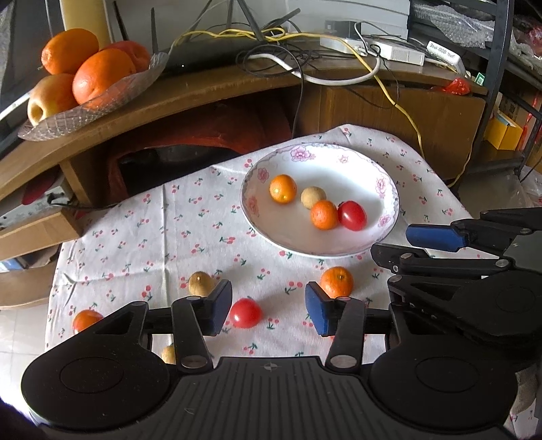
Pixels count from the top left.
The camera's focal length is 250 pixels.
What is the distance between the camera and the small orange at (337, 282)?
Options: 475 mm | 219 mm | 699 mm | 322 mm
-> 219 mm
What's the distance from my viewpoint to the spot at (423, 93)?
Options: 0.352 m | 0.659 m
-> 0.352 m
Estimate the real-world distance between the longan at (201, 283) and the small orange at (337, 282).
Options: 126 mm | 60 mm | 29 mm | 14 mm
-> 126 mm
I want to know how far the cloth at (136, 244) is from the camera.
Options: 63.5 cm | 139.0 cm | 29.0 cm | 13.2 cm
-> 29.0 cm
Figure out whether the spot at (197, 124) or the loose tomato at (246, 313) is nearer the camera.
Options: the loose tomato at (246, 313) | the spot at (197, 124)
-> the loose tomato at (246, 313)
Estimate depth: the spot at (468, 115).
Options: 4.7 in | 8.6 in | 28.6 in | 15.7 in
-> 15.7 in
